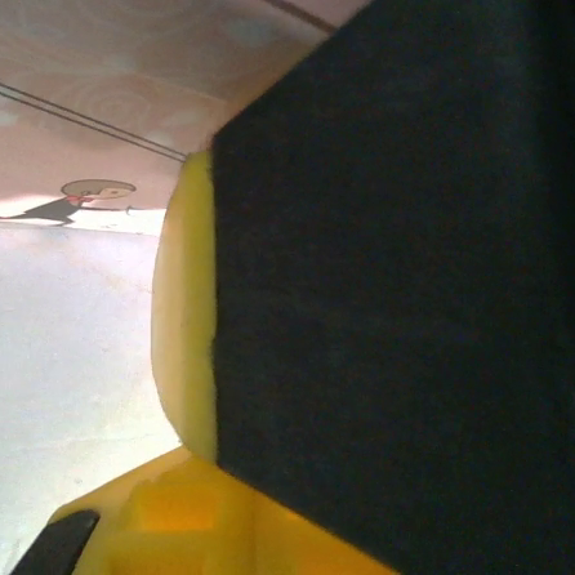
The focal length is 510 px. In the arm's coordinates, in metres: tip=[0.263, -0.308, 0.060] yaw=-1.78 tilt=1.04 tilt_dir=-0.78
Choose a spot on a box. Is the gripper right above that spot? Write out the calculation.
Box: at (27, 112)
Going straight down, the gripper lands at: (139, 450)
Error right in the picture ≈ -0.052 m
Error up in the picture ≈ 0.043 m
Picture right, in the arm's axes = (cos(yaw), sin(yaw)) = (cos(-1.78), sin(-1.78)) = (-0.208, -0.978)
Picture up, in the arm's axes = (-sin(yaw), cos(yaw)) = (0.978, -0.208)
Move = error right × picture right + error up × picture up = -0.052 × (-0.208, -0.978) + 0.043 × (0.978, -0.208) = (0.053, 0.042) m
Goal = tip + move = (0.263, -0.308) + (0.053, 0.042) = (0.316, -0.266) m
Length of the move = √(0.053² + 0.042²) = 0.068 m
Lined up (within 0.02 m)? 0.068 ≥ 0.02, so no
